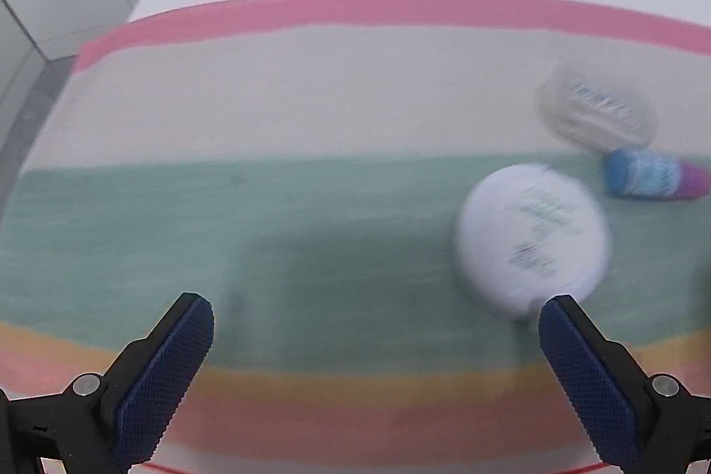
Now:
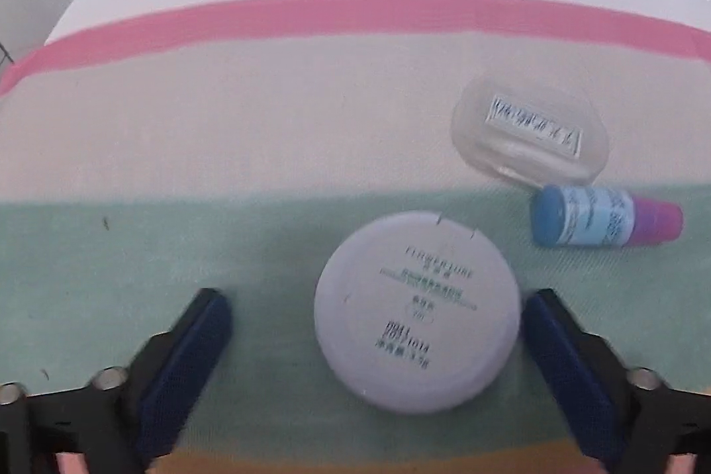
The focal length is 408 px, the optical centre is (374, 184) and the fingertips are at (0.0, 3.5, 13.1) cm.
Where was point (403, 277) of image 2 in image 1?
[524, 212]
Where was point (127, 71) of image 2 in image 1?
[239, 48]
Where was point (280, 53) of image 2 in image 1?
[389, 40]
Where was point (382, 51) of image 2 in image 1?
[476, 41]
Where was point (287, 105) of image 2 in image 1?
[404, 83]
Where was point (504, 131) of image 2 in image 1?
[582, 107]
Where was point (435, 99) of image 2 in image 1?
[525, 82]
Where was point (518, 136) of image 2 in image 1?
[592, 111]
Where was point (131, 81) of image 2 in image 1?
[245, 57]
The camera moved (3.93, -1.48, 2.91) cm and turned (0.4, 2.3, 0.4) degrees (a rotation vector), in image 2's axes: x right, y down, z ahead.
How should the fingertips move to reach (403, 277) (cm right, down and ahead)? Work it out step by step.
Same point in image 1: (524, 212)
Lens distortion: too large to triangulate
Estimated depth ≈ 10.6 cm
Right of the camera = (x - centre x) * depth / focal length = (403 - 374) * 10.6 / 408 = 0.8 cm
Down from the camera = (y - centre y) * depth / focal length = (277 - 184) * 10.6 / 408 = 2.4 cm
From the fingertips = (right, down, depth) - fingertips = (0.8, 2.4, 10.6) - (0.0, 3.5, 13.1) = (0.8, -1.1, -2.5) cm
Between the fingers? maybe
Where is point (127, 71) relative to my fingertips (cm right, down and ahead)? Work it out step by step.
Same point in image 1: (239, 48)
Lens distortion: too large to triangulate
Estimated depth ≈ 16.7 cm
Right of the camera ≈ -12.1 cm
Down from the camera ≈ -5.5 cm
From the fingertips = (right, down, depth) - fingertips = (-12.1, -5.5, 16.7) - (0.0, 3.5, 13.1) = (-12.1, -9.0, 3.6) cm
Between the fingers? no
